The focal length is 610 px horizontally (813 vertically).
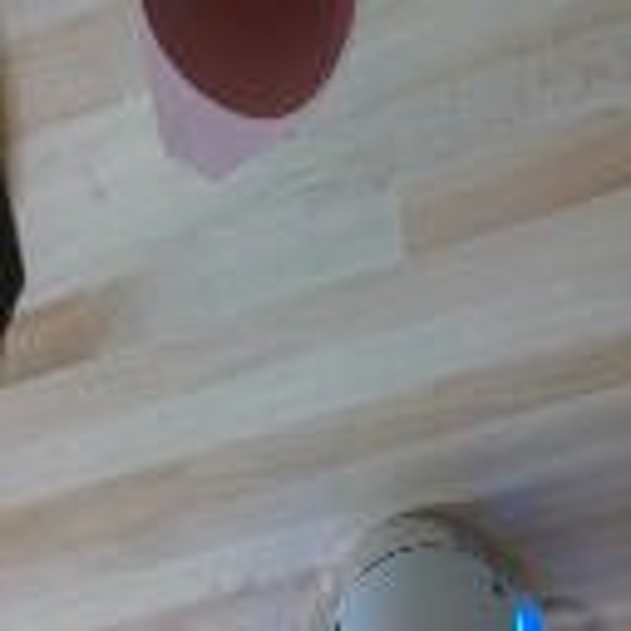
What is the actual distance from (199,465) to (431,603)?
0.561ft

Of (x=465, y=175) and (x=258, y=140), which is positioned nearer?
(x=258, y=140)

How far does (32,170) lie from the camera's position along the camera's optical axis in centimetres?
32.8

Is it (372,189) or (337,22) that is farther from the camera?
(372,189)

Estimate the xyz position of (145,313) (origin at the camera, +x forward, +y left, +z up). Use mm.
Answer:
(367, 103, 0)

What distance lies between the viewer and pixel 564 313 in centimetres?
37.2

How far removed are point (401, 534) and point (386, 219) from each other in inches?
7.19

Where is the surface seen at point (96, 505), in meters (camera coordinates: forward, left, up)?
(0.434, 0.156, -0.101)

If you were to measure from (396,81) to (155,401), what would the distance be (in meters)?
0.21

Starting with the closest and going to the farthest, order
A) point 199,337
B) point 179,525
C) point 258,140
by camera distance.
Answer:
point 258,140 < point 199,337 < point 179,525

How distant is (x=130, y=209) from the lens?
338 millimetres

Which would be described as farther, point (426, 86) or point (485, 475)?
point (485, 475)

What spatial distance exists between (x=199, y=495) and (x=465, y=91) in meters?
0.27

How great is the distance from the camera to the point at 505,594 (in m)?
0.43

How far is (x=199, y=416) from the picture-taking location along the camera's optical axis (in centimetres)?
40.2

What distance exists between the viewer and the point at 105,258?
0.35 meters

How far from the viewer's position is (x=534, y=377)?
0.39 metres

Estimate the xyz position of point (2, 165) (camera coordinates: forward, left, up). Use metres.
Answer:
(0.327, 0.167, 0.059)

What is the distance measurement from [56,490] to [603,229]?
37.5cm

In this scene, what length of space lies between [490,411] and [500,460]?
3.5cm

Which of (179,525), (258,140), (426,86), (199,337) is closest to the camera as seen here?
(258,140)

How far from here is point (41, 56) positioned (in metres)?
0.30

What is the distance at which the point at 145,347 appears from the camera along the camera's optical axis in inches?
14.85
